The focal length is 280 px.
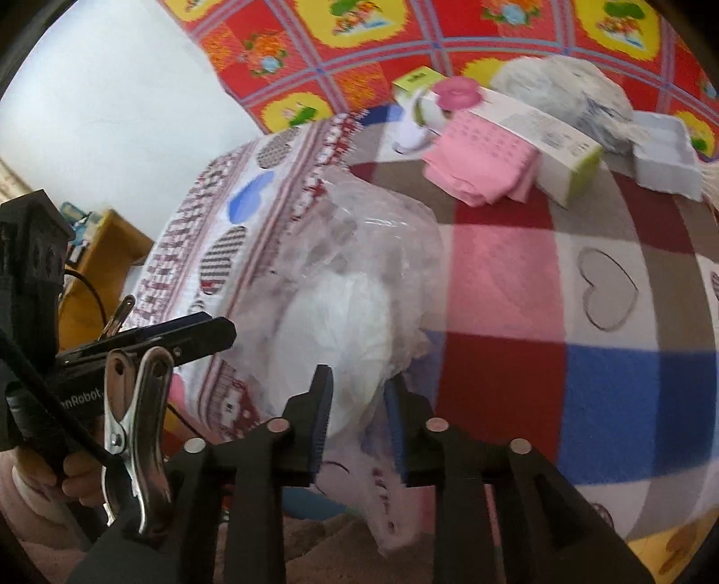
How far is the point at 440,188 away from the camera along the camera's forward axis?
195 mm

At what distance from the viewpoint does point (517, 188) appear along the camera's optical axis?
0.159 metres

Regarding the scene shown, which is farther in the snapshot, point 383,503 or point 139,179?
point 139,179

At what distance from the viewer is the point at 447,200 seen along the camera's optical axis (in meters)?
0.193

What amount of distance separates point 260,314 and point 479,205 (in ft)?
0.608

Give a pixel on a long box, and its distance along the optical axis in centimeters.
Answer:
[539,139], 13.8 centimeters

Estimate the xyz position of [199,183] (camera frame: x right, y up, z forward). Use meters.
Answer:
(-0.290, 0.213, 0.406)

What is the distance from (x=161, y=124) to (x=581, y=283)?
26.50 inches

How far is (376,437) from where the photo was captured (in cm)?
14.1

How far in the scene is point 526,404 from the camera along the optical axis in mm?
120

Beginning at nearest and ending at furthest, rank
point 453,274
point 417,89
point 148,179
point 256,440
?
point 256,440 < point 453,274 < point 417,89 < point 148,179

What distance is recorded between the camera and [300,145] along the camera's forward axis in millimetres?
309

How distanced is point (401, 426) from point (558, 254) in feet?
0.490

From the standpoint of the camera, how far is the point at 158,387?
61 millimetres

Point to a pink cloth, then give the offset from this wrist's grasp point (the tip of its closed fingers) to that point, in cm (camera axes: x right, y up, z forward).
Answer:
(483, 160), offset (8.3, 13.3, 2.9)

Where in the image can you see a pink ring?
(456,91)

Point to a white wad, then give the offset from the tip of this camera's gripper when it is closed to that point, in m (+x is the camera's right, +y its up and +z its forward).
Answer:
(342, 323), offset (-0.009, 0.027, -0.015)

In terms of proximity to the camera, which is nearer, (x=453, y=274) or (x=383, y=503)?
(x=383, y=503)

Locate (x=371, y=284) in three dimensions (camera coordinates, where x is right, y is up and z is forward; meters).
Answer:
(0.004, 0.006, 0.107)

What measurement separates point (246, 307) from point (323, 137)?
0.748 feet

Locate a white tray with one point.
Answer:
(664, 157)

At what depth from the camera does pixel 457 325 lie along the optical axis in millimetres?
154
